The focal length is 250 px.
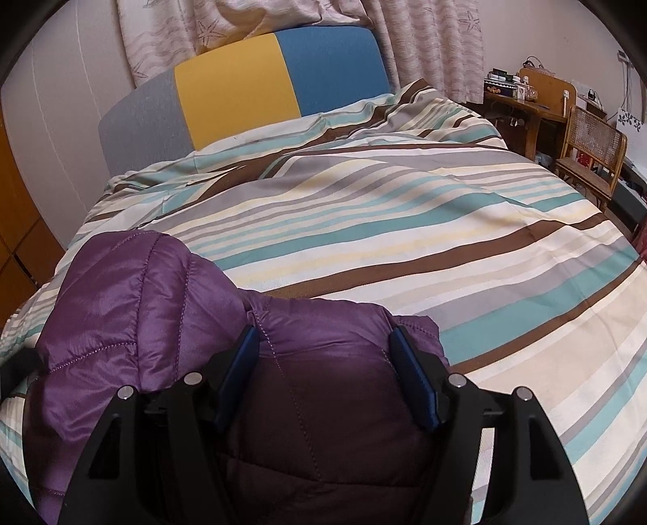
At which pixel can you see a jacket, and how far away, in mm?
[324,424], 90 mm

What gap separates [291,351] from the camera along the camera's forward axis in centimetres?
12.1

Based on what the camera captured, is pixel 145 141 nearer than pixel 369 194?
No

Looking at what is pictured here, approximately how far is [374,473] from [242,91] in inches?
36.47

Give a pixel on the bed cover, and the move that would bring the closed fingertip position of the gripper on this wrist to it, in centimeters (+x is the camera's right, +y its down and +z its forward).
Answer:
[404, 226], offset (7.1, -7.5, 7.9)

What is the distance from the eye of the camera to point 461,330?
0.438 ft

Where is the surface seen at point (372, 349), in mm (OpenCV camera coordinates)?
(25, 40, 119)

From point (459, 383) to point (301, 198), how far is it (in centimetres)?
24.0

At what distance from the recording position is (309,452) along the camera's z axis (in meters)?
0.080

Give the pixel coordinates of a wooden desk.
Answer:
(522,105)

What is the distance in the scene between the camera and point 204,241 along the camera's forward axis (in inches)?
9.73

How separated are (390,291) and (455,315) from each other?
0.048 m

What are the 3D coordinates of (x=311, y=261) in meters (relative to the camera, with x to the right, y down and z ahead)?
(-0.010, -0.007, 0.199)

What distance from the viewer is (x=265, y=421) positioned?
8.9 cm

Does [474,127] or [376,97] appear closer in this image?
[474,127]

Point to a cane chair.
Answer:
(595, 145)

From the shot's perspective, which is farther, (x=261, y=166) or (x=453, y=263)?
(x=261, y=166)

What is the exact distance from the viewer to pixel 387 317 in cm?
13.4

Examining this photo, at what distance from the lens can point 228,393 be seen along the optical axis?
0.078 meters

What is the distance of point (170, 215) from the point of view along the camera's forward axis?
0.319 m

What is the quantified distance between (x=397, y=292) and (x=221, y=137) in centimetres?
80.6
